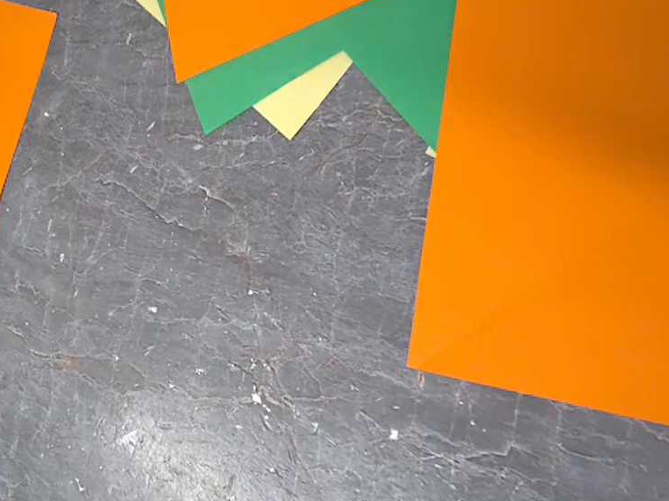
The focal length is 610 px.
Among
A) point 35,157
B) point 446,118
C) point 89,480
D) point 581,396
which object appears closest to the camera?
point 581,396

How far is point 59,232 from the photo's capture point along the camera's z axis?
337mm

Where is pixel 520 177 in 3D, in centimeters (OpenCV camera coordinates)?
(7.1, -2.8, 27.7)

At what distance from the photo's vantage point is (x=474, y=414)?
0.893 feet

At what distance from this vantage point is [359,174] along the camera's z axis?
0.295 meters

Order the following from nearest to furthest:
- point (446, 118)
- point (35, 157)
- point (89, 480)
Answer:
point (446, 118) → point (89, 480) → point (35, 157)

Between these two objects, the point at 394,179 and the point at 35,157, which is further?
the point at 35,157

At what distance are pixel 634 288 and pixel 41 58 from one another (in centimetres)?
33.1

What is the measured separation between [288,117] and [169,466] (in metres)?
0.177

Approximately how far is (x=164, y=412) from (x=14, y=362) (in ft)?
0.364

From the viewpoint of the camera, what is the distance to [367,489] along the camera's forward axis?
0.917ft

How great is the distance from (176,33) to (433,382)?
0.699 feet

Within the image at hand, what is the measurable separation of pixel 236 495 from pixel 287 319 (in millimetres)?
84

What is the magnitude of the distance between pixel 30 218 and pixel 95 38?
0.110 meters

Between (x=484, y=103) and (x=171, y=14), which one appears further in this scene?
(x=171, y=14)

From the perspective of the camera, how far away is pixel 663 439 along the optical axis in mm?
257

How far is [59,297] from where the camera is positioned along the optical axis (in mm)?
332

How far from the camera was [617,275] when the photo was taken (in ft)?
0.871

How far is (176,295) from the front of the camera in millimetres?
313

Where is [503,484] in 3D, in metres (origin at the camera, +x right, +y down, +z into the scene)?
(0.063, 0.087, 0.267)

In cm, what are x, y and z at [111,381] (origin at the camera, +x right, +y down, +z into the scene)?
(-12.4, 6.8, 31.8)

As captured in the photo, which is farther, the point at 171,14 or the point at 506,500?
the point at 171,14

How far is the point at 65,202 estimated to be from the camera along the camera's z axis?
0.338 meters
